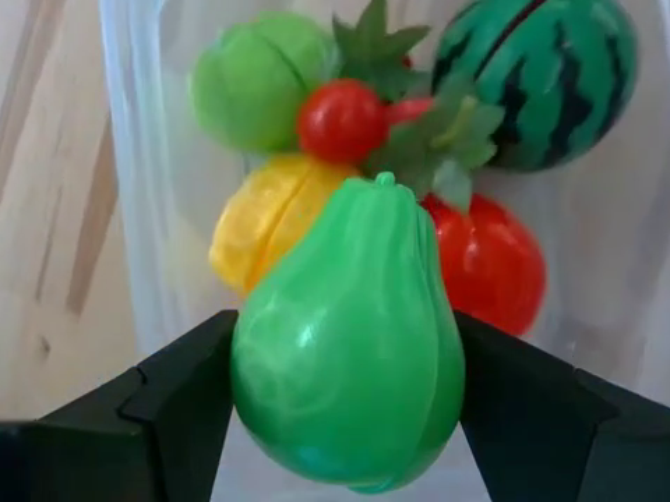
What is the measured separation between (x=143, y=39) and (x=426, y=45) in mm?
114

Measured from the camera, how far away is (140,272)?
171mm

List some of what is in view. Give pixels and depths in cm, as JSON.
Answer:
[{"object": "green pear-shaped toy fruit", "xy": [345, 335], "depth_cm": 7.5}, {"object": "watermelon", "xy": [536, 77], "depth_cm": 13.3}, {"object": "red tomato", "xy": [489, 262], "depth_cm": 13.5}]

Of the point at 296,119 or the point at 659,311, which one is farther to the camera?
the point at 659,311

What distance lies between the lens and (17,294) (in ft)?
0.544

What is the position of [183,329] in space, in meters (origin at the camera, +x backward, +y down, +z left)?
(-0.171, 0.031, 0.059)

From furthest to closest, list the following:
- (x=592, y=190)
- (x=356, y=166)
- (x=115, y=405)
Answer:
(x=592, y=190), (x=356, y=166), (x=115, y=405)

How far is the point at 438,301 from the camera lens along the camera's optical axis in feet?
0.269

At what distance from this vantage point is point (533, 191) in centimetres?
18.9

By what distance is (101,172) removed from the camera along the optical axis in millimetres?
171

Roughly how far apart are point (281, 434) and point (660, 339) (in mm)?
182

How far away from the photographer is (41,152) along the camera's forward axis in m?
0.169

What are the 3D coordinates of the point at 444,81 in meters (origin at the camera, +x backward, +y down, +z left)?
(-0.144, -0.053, -0.034)

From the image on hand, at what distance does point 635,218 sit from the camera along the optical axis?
0.193m

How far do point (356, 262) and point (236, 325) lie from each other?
28 millimetres

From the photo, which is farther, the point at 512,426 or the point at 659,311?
the point at 659,311

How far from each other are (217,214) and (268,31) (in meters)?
0.072

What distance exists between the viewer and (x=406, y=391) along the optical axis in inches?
2.97
